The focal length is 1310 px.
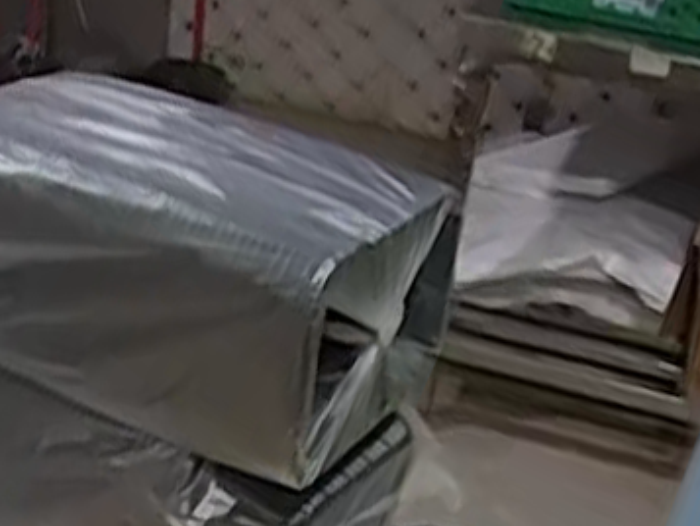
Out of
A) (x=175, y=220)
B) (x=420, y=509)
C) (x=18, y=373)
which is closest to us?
(x=175, y=220)

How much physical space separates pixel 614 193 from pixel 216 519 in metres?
2.182

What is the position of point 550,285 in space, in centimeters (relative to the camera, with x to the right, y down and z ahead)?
(41.3, 4.7, 271.9)

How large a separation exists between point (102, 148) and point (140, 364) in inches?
4.72

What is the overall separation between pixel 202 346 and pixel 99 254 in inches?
2.70

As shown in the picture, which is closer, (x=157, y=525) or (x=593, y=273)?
(x=157, y=525)

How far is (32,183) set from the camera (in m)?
0.659

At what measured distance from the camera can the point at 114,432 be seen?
698 mm

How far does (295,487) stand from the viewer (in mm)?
663

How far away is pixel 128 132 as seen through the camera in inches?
28.78

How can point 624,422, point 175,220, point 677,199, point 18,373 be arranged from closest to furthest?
point 175,220, point 18,373, point 624,422, point 677,199

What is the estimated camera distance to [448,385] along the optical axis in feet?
8.852

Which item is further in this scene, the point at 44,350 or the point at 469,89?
the point at 469,89

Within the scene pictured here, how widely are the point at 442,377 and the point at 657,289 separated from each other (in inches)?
19.74

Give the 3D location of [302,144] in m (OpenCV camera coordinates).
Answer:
(-0.027, -0.069, 0.759)

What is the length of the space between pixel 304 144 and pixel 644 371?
195.2 centimetres

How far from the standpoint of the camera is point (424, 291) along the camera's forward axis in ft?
2.506

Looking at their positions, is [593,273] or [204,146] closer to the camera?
[204,146]

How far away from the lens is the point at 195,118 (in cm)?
77.2

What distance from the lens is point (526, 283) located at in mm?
2726

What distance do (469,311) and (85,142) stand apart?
2.077 metres

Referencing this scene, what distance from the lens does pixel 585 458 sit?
2691 millimetres

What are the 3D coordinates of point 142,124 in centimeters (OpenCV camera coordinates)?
(-11.8, -7.9, 74.7)
